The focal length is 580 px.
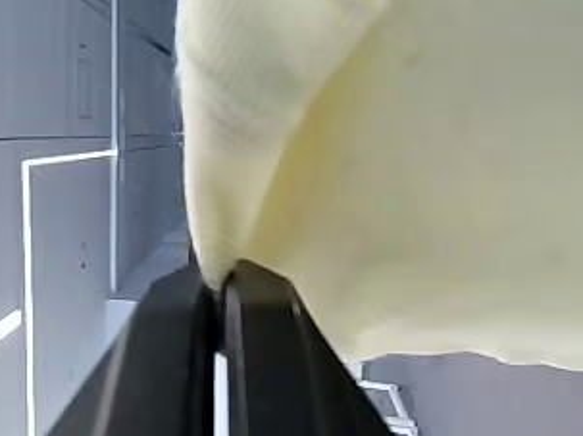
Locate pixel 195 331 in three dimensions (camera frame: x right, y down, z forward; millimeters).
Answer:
(-12, 14, 72)

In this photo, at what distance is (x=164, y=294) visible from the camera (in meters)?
0.08

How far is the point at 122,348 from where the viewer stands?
0.07m

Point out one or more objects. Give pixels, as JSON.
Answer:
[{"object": "T-shirt", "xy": [533, 70]}]

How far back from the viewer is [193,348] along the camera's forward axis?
6.9 centimetres

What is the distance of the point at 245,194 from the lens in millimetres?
81

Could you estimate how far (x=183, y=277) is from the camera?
3.32 inches

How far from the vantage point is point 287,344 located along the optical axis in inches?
2.75

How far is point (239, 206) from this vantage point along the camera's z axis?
0.08 meters

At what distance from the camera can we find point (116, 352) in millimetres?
68
